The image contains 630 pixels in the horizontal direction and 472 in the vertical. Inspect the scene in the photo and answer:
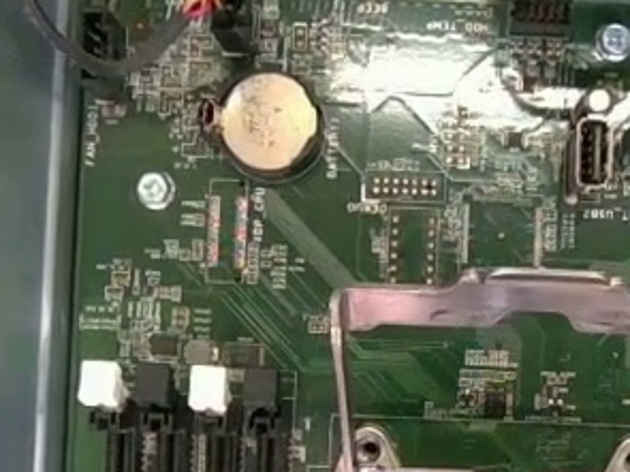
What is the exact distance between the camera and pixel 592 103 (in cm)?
16.5

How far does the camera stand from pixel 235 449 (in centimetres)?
17.3

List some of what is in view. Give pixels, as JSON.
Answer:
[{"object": "cpu cover", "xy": [517, 302]}]

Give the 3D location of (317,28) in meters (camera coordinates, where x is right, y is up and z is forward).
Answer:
(0.001, 0.043, 0.187)

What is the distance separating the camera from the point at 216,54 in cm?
18.9

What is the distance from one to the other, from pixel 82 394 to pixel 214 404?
24 mm

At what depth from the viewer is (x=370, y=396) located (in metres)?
0.174

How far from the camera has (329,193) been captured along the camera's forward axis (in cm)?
18.1

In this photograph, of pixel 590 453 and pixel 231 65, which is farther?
pixel 231 65

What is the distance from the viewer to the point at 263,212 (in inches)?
7.19

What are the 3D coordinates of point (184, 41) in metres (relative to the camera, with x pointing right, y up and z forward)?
(-0.026, 0.040, 0.190)

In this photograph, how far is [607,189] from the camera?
173 mm

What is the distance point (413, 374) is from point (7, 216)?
3.23 inches

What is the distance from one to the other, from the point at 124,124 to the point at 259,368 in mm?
62

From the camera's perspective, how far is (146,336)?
18.2cm

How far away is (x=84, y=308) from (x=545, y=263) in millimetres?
96
